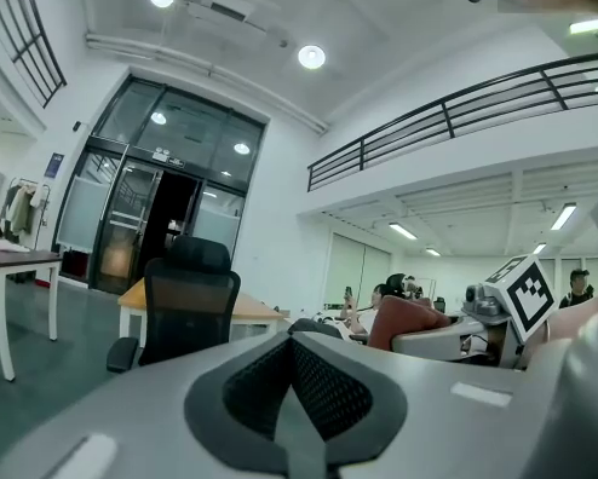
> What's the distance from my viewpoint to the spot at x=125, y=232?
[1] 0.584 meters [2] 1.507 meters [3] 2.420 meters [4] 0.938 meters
[3]
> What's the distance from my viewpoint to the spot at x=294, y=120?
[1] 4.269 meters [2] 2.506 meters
[1]
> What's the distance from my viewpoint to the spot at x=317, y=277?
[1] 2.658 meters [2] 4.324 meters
[2]
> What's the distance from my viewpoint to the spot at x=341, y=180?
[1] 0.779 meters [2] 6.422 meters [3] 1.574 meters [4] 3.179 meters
[4]
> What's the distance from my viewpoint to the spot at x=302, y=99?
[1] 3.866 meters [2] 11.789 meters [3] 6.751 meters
[1]
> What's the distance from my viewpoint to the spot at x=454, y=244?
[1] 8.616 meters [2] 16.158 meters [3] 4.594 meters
[3]
